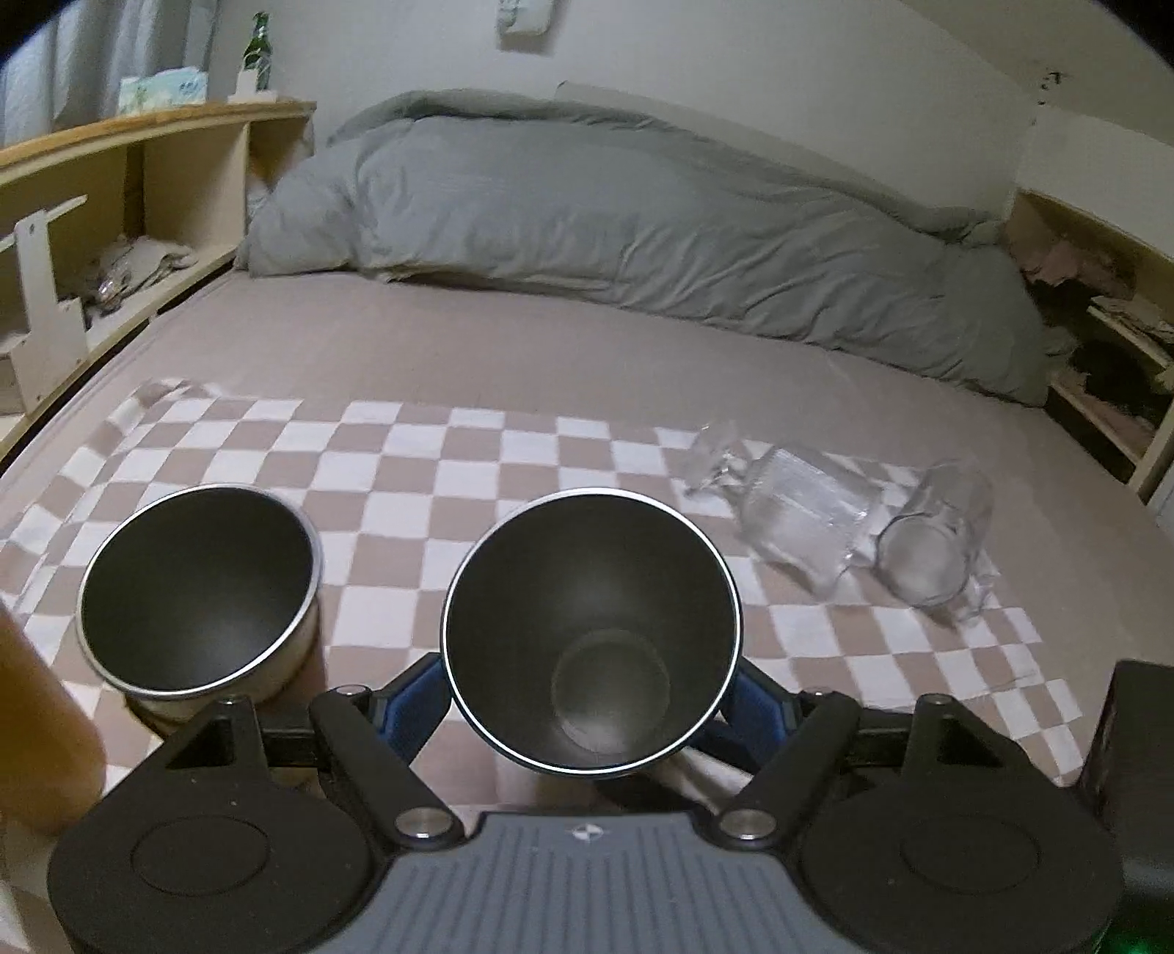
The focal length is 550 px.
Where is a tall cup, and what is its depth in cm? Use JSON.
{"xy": [591, 632], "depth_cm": 16.9}
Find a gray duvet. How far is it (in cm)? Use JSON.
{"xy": [630, 219], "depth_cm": 84.3}
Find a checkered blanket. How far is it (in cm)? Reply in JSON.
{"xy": [456, 456], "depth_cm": 36.1}
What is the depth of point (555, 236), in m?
0.82
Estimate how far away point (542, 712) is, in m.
0.16
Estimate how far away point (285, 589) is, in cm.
15.5
